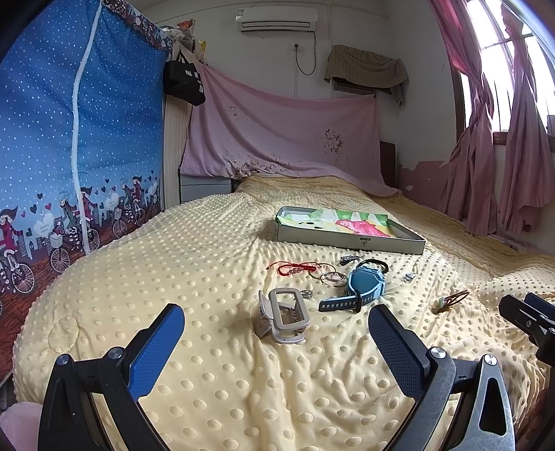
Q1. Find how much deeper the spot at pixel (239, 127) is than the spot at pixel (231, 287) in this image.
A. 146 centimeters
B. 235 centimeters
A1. A

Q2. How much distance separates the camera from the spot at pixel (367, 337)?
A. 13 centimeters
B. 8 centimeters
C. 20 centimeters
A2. C

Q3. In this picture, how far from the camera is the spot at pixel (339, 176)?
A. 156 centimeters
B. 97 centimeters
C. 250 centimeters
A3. A

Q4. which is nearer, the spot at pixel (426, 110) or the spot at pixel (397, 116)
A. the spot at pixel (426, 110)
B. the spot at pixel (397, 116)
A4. A

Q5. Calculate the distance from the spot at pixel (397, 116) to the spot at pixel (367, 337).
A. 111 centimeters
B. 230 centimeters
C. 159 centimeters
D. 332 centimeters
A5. B

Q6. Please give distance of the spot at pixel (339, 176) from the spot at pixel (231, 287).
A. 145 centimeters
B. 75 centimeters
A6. A

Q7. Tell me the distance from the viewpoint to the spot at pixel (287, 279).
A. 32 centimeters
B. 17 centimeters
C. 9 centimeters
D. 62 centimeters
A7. A

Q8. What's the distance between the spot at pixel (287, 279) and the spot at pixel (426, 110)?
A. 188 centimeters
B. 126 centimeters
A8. A

